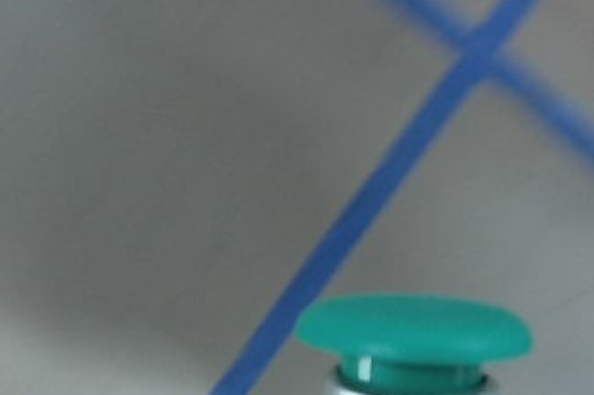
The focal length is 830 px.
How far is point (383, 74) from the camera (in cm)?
25.8
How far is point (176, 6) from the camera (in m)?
0.25
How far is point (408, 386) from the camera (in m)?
0.14
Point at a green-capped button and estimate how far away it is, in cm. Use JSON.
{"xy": [408, 347], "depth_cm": 13.9}
